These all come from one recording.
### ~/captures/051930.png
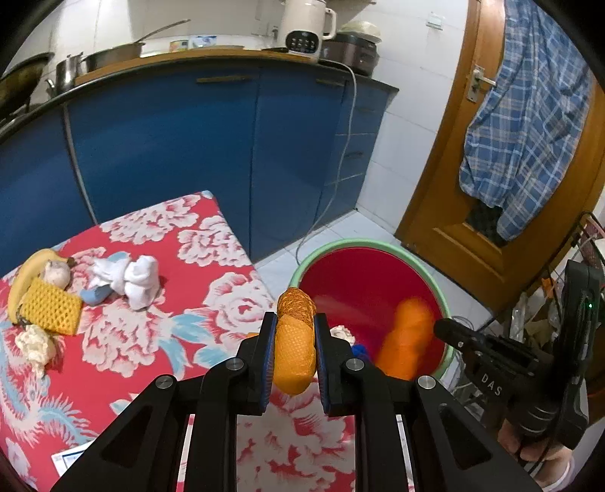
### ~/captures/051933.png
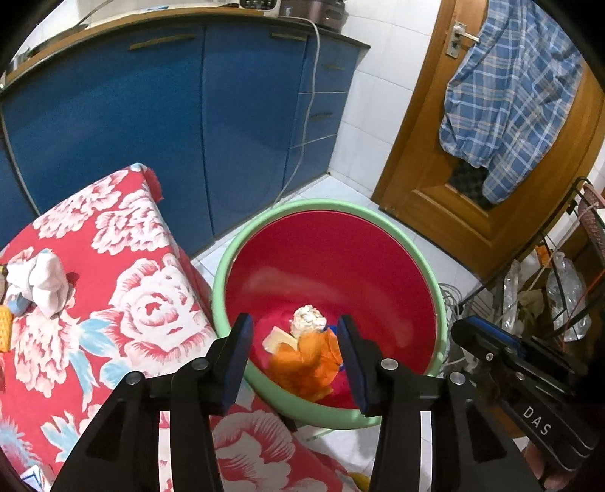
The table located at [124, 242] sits 186 millimetres from the camera.
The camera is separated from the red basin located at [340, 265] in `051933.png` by 346 millimetres.
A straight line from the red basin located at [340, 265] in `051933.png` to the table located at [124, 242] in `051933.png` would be 286 millimetres long.
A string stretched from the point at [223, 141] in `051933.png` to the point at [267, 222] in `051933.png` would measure 484 millimetres.
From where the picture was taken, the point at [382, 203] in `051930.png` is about 1250 millimetres away.
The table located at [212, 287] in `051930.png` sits 249 millimetres from the camera.
